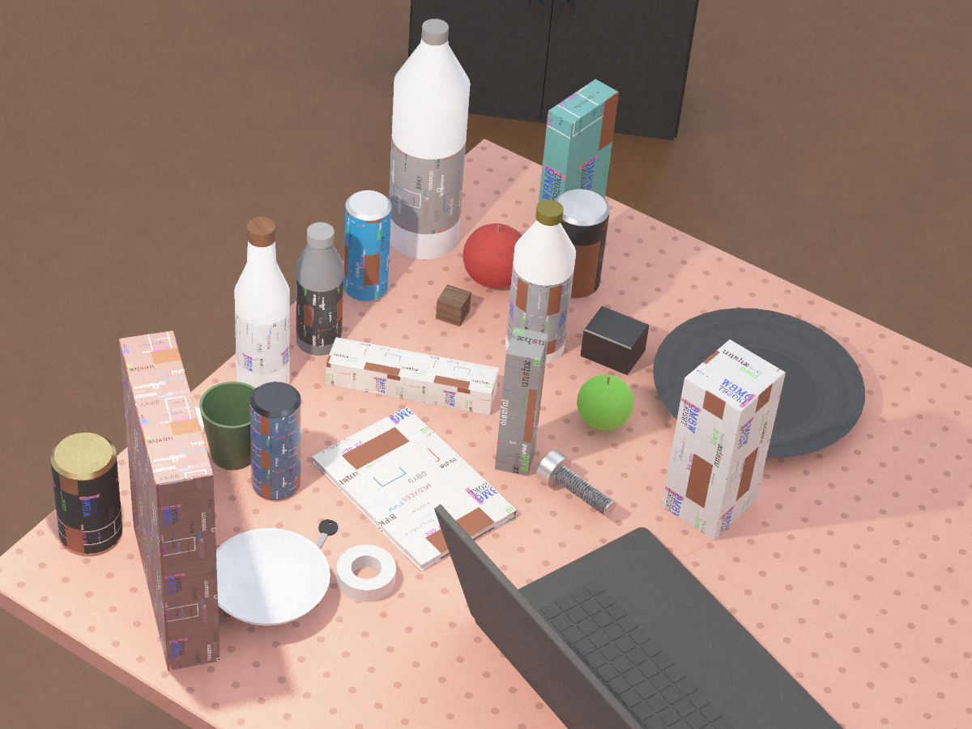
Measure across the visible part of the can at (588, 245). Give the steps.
Actual span ≈ 12.7 cm
Edge pixels: (580, 190), (596, 290)
Span in the image = √((596 − 580)² + (290 − 190)²) = 101 px
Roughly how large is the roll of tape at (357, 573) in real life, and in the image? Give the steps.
Actual span ≈ 6.0 cm
Edge pixels: (336, 573), (394, 573)
Span in the image = 394 − 336 = 58 px
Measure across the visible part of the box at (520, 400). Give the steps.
Actual span ≈ 4.2 cm
Edge pixels: (501, 399), (540, 403)
Span in the image = √((540 − 501)² + (403 − 399)²) = 39 px
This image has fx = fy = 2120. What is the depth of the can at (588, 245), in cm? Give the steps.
Depth = focal length × actual span / span in the image = 2120 × 12.7 / 101 = 266.6 cm
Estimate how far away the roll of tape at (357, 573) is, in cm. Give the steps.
Depth = focal length × actual span / span in the image = 2120 × 6.0 / 58 = 219.3 cm
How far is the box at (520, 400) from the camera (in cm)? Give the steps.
Depth = focal length × actual span / span in the image = 2120 × 4.2 / 39 = 228.3 cm
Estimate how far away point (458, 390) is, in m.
2.372
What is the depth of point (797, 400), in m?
2.434
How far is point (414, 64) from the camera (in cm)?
241.1
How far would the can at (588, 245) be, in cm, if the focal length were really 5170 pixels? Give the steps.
Depth = focal length × actual span / span in the image = 5170 × 12.7 / 101 = 650.1 cm
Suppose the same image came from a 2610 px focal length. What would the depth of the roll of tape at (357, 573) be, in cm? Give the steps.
Depth = focal length × actual span / span in the image = 2610 × 6.0 / 58 = 270.0 cm
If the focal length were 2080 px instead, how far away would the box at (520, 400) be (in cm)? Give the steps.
Depth = focal length × actual span / span in the image = 2080 × 4.2 / 39 = 224.0 cm
